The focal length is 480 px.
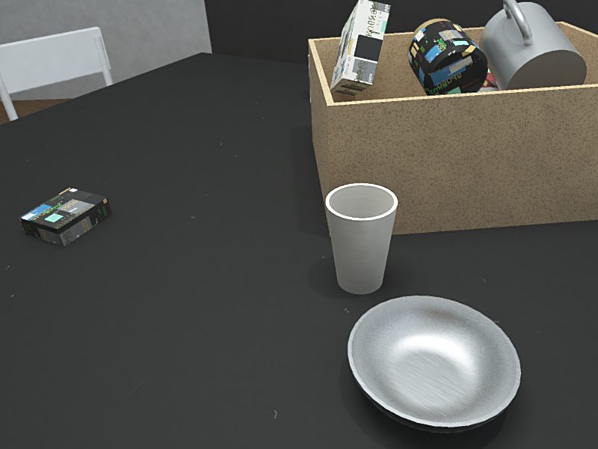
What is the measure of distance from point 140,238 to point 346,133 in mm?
298

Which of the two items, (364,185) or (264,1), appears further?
(264,1)

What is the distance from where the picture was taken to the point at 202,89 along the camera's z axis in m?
1.122

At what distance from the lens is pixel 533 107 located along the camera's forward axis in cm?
51.1

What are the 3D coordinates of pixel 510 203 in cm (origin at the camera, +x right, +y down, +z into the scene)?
(25.3, -2.5, 57.6)

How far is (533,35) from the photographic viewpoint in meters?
0.556

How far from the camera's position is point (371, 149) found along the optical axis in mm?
528

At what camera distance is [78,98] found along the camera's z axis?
1.117 m

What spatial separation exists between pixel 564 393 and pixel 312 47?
543 millimetres

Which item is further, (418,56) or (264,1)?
(264,1)

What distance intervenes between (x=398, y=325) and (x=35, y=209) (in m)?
0.496

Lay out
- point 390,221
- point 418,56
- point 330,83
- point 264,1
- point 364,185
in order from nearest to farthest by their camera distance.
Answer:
point 390,221, point 364,185, point 418,56, point 330,83, point 264,1

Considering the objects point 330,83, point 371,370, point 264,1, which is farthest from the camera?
point 264,1

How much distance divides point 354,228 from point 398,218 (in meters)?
0.146

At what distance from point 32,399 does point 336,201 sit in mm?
332

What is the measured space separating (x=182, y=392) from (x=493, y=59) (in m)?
0.524

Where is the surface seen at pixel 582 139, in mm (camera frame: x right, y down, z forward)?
(315, -94, 534)

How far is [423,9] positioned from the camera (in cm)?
107.6

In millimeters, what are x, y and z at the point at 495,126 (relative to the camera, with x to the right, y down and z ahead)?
(213, -106, 520)

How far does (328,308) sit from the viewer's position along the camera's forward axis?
0.491 metres

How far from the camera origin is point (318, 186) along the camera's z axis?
0.705 meters

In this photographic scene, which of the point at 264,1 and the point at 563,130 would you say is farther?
the point at 264,1

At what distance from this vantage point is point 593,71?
26.59 inches
